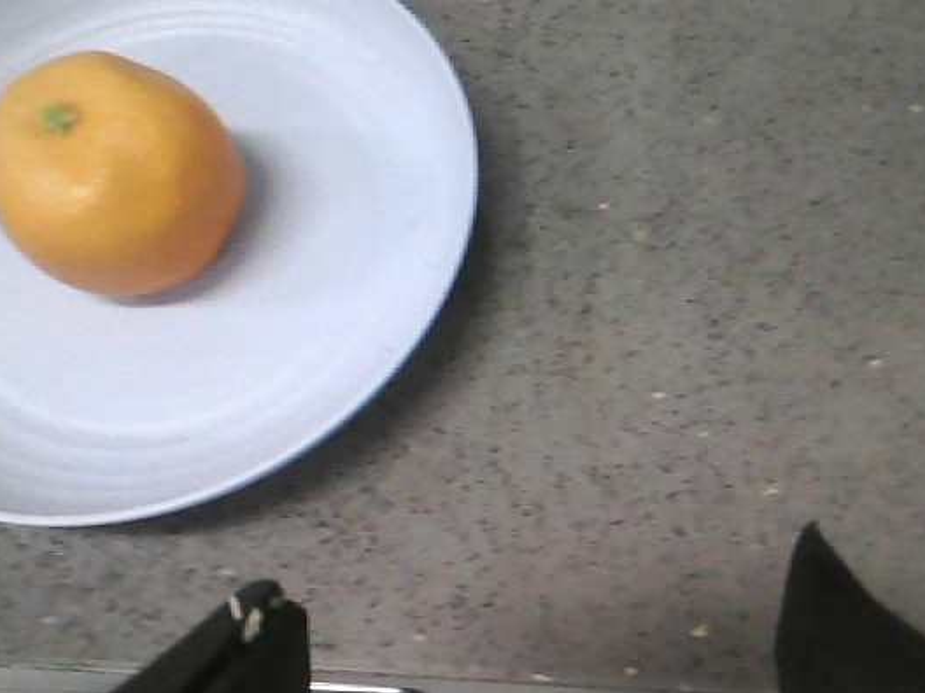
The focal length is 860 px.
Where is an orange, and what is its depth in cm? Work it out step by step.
Location: (114, 175)
Edge pixels: (56, 277), (159, 72)
Apparent size = √((159 - 56)² + (277 - 72)²) = 229 px
Actual size ≈ 6.9 cm
Distance from the camera = focal length × actual size / apparent size = 860 × 6.9 / 229 = 25.9 cm
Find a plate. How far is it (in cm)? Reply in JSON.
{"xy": [114, 412], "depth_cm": 28.0}
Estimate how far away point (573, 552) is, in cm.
25.2
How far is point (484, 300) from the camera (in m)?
0.289
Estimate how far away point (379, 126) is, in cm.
31.1
